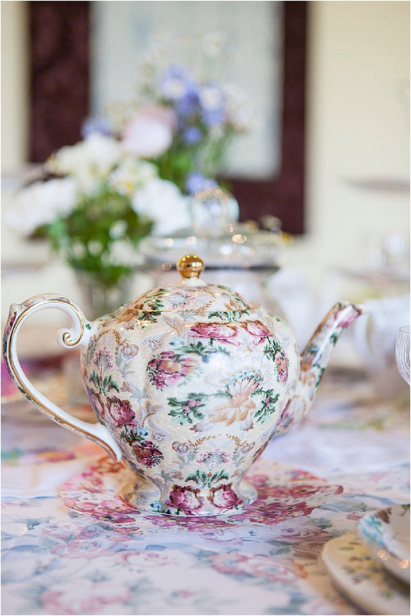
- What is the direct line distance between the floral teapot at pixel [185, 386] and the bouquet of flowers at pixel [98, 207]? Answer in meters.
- About 0.527 m
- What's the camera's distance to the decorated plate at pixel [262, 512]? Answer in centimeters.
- About 67.1 cm
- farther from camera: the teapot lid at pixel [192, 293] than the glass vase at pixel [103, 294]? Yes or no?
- No
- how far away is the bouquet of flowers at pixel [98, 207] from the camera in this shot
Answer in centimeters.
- About 111.9 cm
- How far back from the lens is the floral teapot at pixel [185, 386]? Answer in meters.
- About 0.631 m
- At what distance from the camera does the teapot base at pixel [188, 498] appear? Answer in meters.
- About 0.665 m
